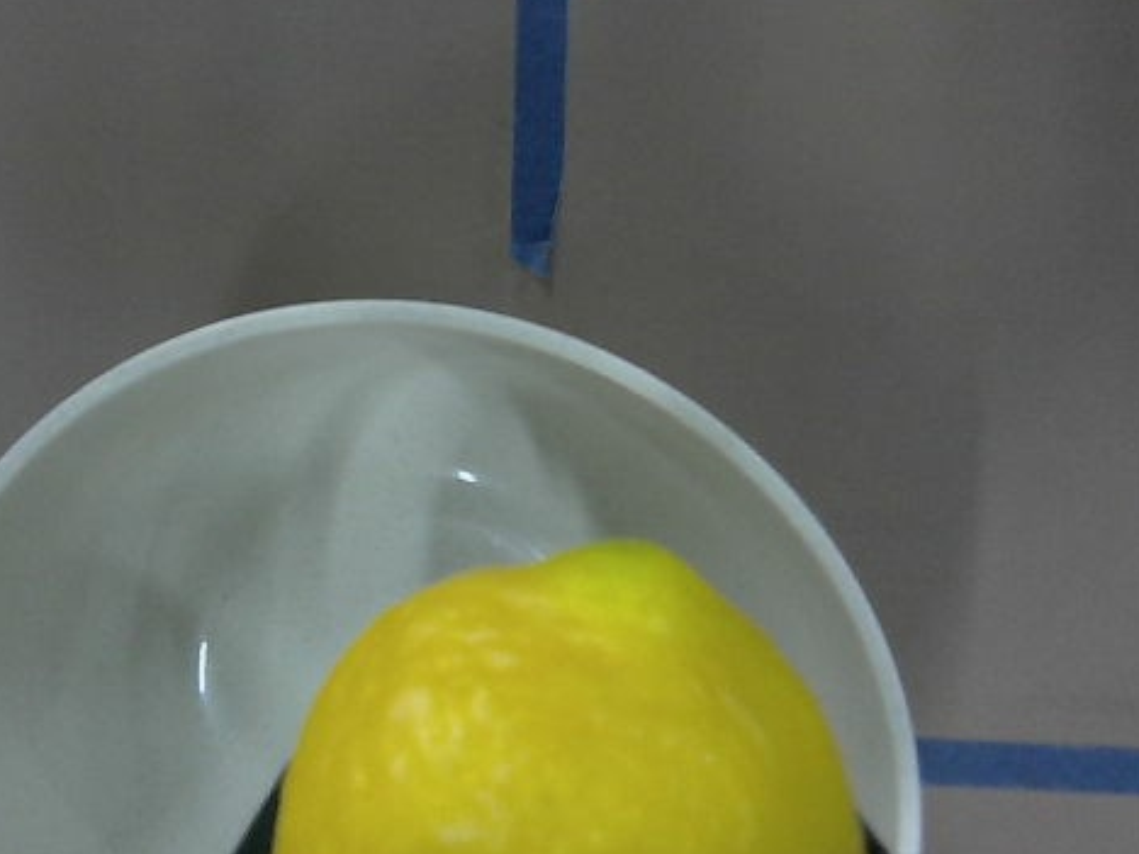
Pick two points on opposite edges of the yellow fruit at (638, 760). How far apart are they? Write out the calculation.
True span ≈ 6.2 cm
Edges: (293, 760), (843, 760)
Span in the image = 843 - 293 = 550 px
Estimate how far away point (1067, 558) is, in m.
0.220
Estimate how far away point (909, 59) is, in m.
0.213
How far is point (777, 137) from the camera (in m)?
0.216
